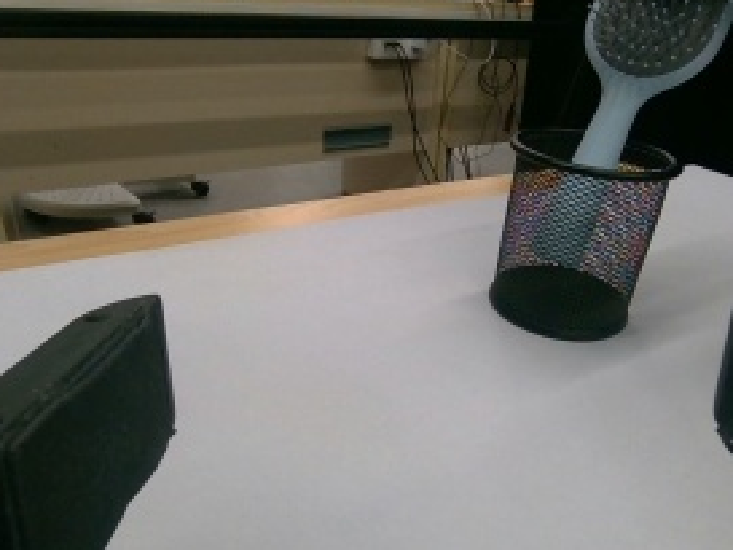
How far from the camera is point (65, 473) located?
0.207 feet

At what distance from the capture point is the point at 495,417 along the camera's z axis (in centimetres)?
26.0

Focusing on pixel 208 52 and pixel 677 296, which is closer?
pixel 677 296

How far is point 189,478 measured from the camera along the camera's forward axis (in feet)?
0.727

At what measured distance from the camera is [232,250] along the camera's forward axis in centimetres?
40.2

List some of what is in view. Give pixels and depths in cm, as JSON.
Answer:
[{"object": "cup", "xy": [581, 234], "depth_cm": 29.7}, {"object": "brush", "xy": [656, 28], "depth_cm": 29.9}]

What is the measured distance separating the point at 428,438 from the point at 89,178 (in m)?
1.311

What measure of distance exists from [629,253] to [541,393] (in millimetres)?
91

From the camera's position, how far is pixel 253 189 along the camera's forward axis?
7.512 ft

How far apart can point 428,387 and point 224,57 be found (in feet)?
4.135

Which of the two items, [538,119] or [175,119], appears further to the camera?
[538,119]

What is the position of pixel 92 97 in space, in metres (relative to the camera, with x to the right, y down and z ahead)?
(-0.588, -0.380, 1.265)

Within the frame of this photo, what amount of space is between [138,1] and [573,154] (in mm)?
1157

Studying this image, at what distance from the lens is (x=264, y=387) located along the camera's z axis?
0.894 ft

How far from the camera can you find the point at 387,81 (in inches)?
62.10

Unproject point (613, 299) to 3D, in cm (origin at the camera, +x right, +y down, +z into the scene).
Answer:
(13.5, 1.3, 31.5)

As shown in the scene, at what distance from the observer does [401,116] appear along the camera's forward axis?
1647 millimetres

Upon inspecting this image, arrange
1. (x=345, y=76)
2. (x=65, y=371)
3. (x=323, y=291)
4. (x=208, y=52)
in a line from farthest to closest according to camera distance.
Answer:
(x=345, y=76) > (x=208, y=52) > (x=323, y=291) > (x=65, y=371)
